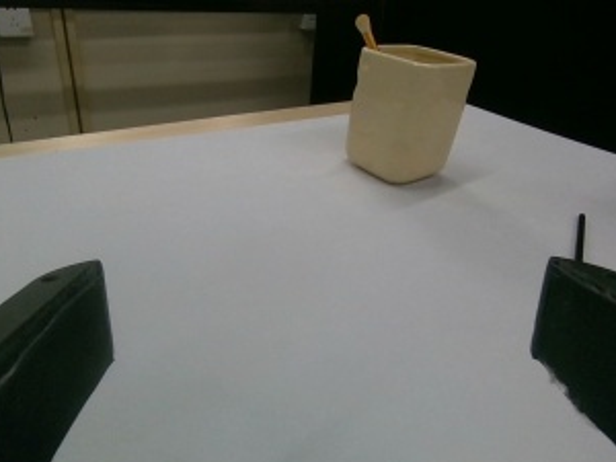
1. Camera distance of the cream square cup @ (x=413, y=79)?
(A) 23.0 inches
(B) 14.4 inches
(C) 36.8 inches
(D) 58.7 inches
(B)
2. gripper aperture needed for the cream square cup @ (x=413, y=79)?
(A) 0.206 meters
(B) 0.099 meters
(B)
